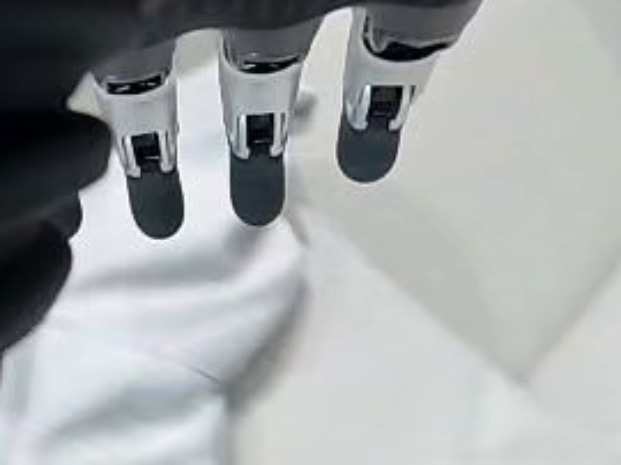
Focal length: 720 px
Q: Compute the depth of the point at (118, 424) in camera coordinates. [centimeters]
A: Estimated at 30 centimeters.
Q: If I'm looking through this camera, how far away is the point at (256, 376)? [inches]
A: About 14 inches.
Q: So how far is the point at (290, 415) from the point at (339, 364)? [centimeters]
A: Roughly 4 centimeters.
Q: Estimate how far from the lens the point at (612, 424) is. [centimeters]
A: It's roughly 48 centimeters from the lens.
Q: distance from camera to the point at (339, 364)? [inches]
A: About 15 inches from the camera.
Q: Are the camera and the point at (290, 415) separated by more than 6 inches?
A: yes
